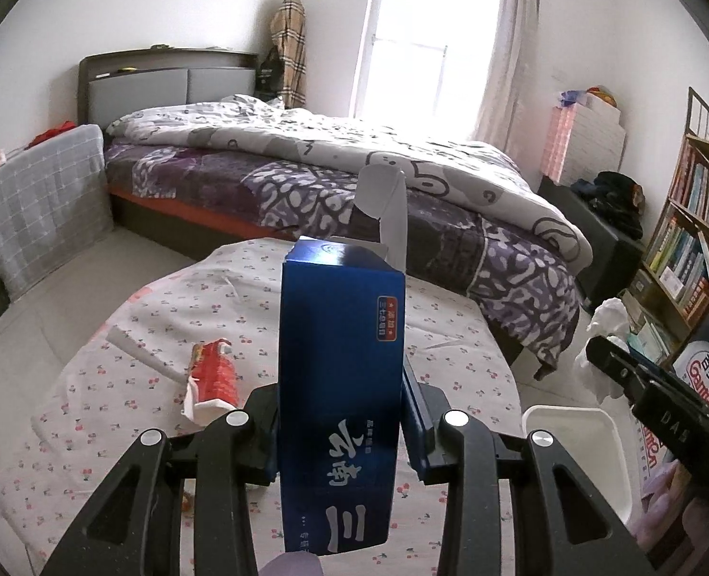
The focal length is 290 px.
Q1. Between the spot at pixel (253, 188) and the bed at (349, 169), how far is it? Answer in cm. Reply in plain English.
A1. The real-world distance between the bed at (349, 169) and the spot at pixel (253, 188) is approximately 24.2 cm.

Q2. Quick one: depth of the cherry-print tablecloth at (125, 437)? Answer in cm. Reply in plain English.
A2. From the viewpoint of this photo, the cherry-print tablecloth at (125, 437) is 21.9 cm away.

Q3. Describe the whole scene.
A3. A blue carton with its flap open is held up by black gripper arms in front of a surface covered with a small-print cloth. A red and white crumpled item lies on the cloth. Behind it are a bed with patterned bedding, a bright window with a curtain, and a bookshelf on the right.

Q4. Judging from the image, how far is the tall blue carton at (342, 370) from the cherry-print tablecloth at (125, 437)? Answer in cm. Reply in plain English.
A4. distance from the tall blue carton at (342, 370) to the cherry-print tablecloth at (125, 437) is roughly 31.5 cm

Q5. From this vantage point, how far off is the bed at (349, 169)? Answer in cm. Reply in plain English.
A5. From the lens, the bed at (349, 169) is about 70.3 cm away.

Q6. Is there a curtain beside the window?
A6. Yes, there is.

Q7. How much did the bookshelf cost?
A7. The photo can't show its price.

